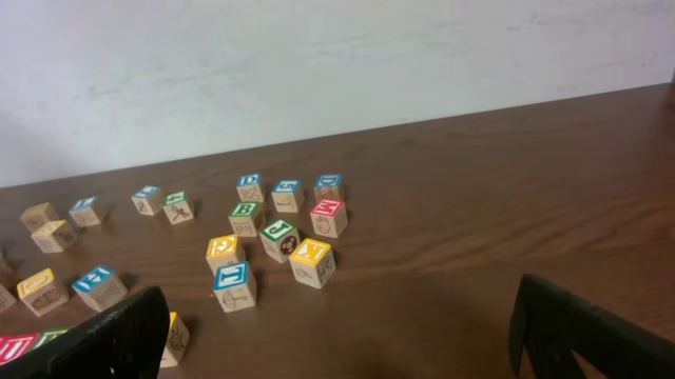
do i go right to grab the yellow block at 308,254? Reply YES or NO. NO
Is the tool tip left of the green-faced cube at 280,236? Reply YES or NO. NO
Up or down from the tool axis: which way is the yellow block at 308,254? down
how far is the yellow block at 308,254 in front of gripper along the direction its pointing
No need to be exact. 7 inches
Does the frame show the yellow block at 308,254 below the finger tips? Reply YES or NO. NO
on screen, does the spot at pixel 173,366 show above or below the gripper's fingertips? below
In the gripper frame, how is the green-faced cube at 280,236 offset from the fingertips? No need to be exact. 2 inches to the left, then 5 inches down, then 9 inches forward
